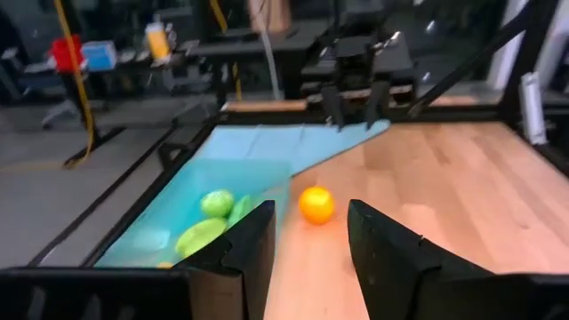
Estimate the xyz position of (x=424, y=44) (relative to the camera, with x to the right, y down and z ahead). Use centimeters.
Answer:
(157.0, -135.2, 326.7)

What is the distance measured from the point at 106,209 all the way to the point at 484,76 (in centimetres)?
386.1

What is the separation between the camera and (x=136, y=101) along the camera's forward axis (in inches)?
145.92

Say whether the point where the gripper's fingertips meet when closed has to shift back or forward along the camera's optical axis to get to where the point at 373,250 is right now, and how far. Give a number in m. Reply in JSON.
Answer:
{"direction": "back", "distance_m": 0.030}

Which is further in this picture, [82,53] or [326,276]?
[82,53]

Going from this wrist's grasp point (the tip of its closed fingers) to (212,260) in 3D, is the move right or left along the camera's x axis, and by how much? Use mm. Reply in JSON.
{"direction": "left", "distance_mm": 26}

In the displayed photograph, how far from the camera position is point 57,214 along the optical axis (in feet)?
6.176

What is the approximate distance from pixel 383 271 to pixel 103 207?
2.228 m

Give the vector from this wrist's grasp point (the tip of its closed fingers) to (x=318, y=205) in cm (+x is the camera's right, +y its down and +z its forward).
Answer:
(3.7, 4.4, 31.9)

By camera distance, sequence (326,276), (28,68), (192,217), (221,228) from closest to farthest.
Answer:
(326,276) < (221,228) < (192,217) < (28,68)

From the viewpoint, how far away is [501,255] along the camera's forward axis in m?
0.370

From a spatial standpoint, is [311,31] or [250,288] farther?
[311,31]

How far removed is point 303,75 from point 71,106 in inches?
138.97

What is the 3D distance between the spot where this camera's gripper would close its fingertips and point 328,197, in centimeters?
33.1

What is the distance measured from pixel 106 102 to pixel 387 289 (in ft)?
14.461

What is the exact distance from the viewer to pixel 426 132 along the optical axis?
0.672 metres

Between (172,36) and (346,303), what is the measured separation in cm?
230.3

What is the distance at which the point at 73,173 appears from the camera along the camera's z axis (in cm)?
231.3

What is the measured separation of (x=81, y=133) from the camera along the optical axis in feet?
9.793

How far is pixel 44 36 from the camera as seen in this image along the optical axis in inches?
122.43

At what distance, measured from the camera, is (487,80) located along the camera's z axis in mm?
3152

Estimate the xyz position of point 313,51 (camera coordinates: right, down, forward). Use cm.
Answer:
(9.6, -40.9, 104.9)

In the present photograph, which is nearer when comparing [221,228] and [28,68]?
[221,228]

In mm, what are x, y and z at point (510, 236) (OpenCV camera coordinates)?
(311, 101, 396)

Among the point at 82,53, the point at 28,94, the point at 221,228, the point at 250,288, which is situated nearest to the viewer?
the point at 250,288

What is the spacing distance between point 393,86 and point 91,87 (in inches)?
158.01

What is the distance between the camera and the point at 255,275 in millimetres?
70
